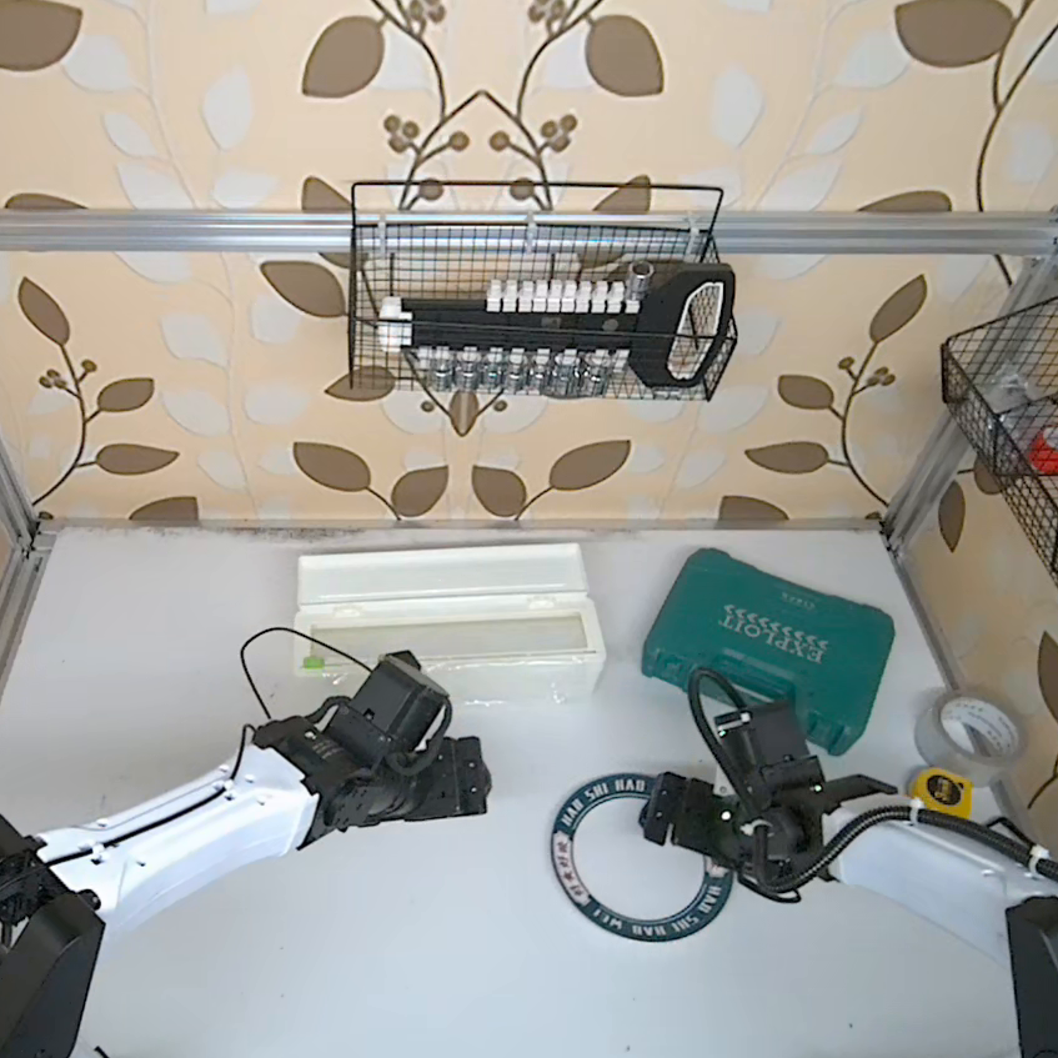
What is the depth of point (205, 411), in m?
1.124
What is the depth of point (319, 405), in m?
1.114
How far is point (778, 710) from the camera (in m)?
0.745
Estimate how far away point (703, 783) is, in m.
0.851
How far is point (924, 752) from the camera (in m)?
1.002
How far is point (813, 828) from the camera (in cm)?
65.9
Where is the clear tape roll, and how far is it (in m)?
(959, 733), 1.030 m
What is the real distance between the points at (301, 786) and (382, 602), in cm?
47.7
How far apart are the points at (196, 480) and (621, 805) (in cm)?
67.3
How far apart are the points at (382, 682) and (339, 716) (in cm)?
4.2
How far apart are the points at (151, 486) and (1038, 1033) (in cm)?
106.5
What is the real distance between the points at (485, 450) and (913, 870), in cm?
73.8
